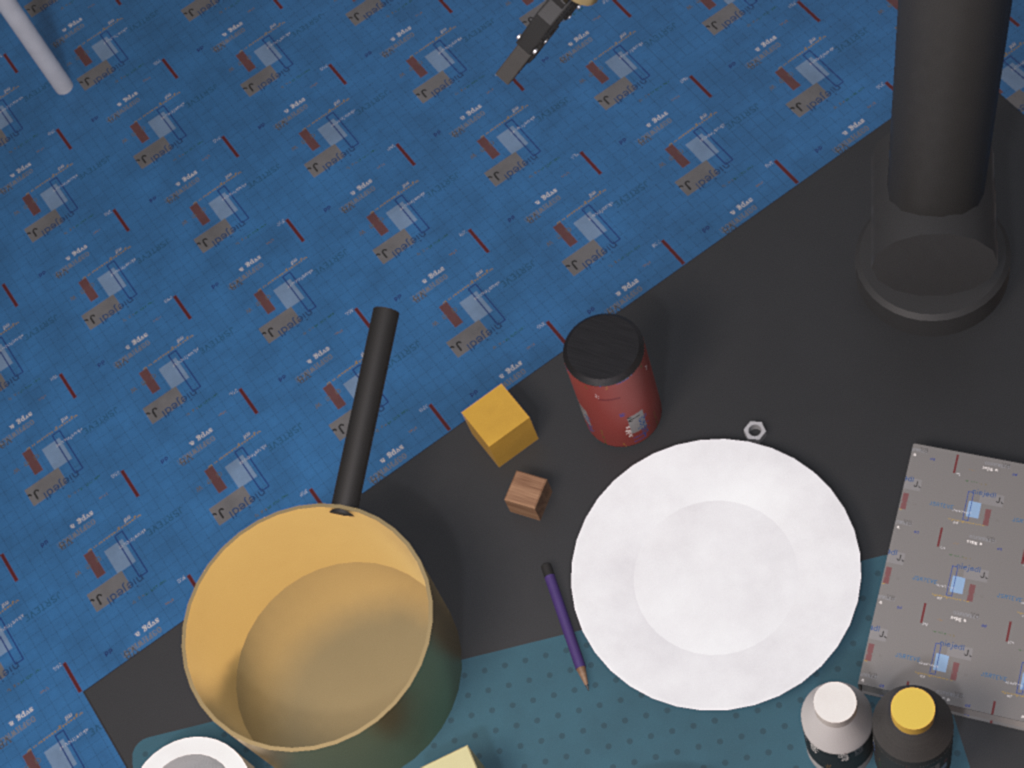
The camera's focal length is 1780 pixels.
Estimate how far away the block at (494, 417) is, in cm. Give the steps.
Actual size ≈ 5.6 cm
Edges: (481, 399), (519, 451)
Size in the image = √((519 - 481)² + (451 - 399)²) = 64 px
Depth = focal length · actual size / size in the image = 1780 · 5.6 / 64 = 155.8 cm
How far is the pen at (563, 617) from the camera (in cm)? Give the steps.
Actual size ≈ 11.2 cm
Edges: (545, 563), (588, 690)
Size in the image = √((588 - 545)² + (690 - 563)²) = 134 px
Depth = focal length · actual size / size in the image = 1780 · 11.2 / 134 = 148.8 cm
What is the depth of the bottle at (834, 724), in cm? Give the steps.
Actual size ≈ 4.9 cm
Edges: (802, 724), (871, 724)
Size in the image = 871 - 802 = 69 px
Depth = focal length · actual size / size in the image = 1780 · 4.9 / 69 = 126.4 cm
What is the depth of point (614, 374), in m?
1.406
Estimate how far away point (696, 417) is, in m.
1.511
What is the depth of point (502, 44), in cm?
254.9
